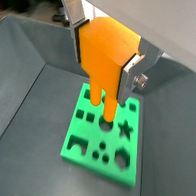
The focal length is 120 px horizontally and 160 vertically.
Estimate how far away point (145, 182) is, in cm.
37.3
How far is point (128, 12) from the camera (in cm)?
7.3
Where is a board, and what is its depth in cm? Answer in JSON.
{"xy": [84, 139], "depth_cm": 39.0}
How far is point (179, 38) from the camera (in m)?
0.06
